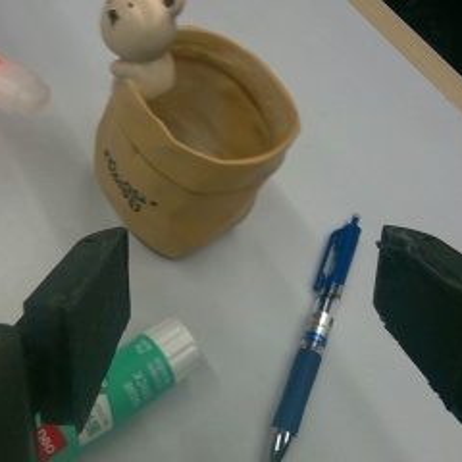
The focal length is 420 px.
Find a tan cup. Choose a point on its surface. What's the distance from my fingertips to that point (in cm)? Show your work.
Where the fingertips would meet: pixel (248, 254), depth ≈ 11.2 cm
Tan cup: pixel (172, 153), depth ≈ 14.9 cm
Ahead = object depth − fingertip depth = 14.9 − 11.2 = 3.7 cm
Right of the fingertips ≈ -2.4 cm
Down from the fingertips ≈ -3.4 cm
Total distance = √(ahead² + right² + down²) = √(3.7² + (-2.4)² + (-3.4)²) = 5.6 cm
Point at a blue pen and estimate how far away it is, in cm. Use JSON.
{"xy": [339, 255], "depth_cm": 23.0}
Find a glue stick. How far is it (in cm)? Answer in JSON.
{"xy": [156, 359], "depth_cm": 15.6}
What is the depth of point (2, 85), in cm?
16.0
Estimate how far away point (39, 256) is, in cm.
19.0
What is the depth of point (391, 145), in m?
0.307
